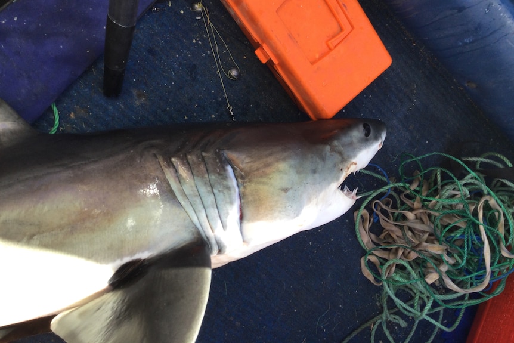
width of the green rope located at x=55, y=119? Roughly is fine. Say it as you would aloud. one centimetre
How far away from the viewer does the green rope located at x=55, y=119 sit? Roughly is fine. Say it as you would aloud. one hundred twenty-five centimetres
